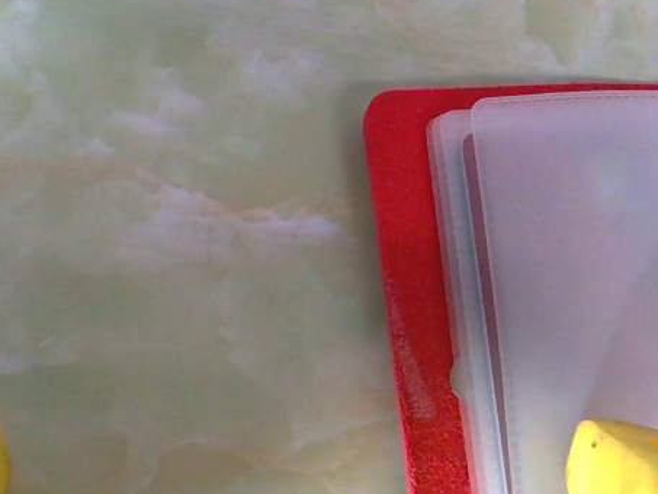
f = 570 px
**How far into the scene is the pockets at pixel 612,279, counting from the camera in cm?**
11.1 cm.

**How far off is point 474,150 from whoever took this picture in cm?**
10.9 cm.

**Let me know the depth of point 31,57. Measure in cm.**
10.0 cm.

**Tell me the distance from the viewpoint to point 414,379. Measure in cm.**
10.5 cm.

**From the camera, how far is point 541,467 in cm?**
10.6 cm.

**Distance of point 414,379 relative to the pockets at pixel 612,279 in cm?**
4.2 cm.

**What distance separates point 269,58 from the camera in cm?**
11.1 cm.

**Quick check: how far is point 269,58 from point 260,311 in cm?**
4.9 cm.

